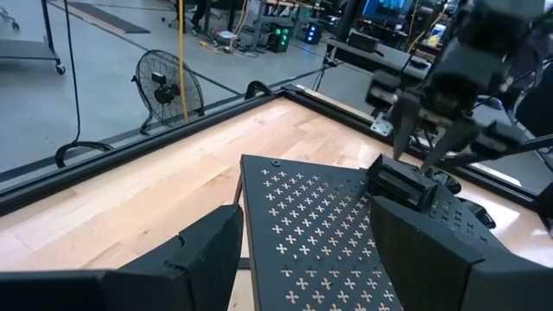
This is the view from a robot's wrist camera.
Operator: distance camera pixel column 81, row 76
A: 423 cm
B: 255 cm
Robot: B
Operator: distance camera pixel column 233, row 95
A: 319 cm
B: 467 cm
Robot: A
Operator: distance camera pixel column 159, row 117
A: 910 cm
B: 207 cm
C: 434 cm
Robot: B
Operator: distance camera pixel column 113, row 226
A: 34 cm
B: 51 cm
Robot: A
Operator: distance camera pixel column 238, row 21
A: 3168 cm
B: 507 cm
C: 934 cm
D: 1720 cm
Robot: B
Operator: distance camera pixel column 179, row 161
A: 48 cm
B: 87 cm
Robot: A
